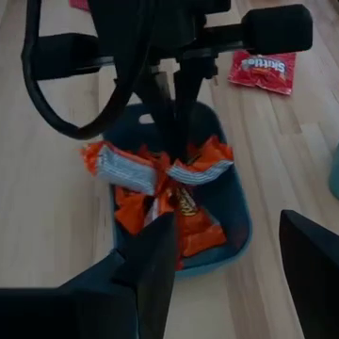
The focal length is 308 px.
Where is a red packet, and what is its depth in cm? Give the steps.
Position in the image: (266, 70)
Edge pixels: (230, 68), (294, 75)
Apparent size = √((294 - 230)² + (75 - 68)²) = 64 px
Physical size ≈ 8.2 cm
Distance = focal length · physical size / apparent size = 308 · 8.2 / 64 = 39.5 cm
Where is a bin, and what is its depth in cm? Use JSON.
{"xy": [232, 203], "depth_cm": 25.1}
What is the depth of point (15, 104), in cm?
34.8
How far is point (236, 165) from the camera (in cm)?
32.2
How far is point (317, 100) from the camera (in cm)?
38.1
